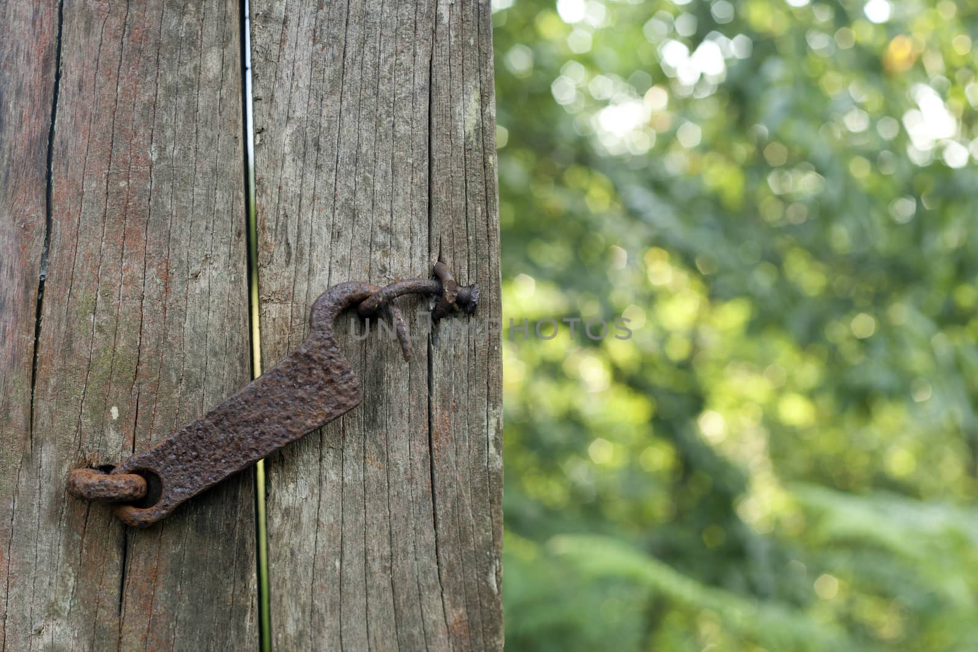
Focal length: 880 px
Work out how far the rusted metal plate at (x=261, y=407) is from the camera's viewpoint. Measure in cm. 32.2 centimeters
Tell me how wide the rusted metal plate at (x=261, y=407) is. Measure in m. 0.026 meters
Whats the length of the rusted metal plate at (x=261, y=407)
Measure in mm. 150 millimeters
